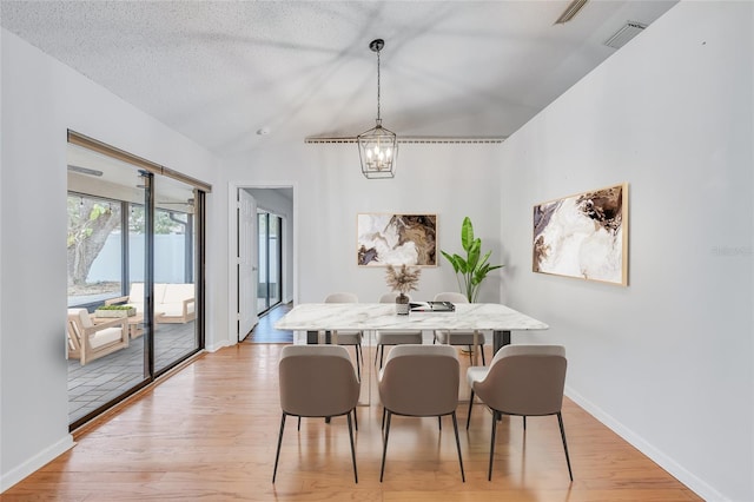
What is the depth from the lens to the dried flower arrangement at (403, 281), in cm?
285.2
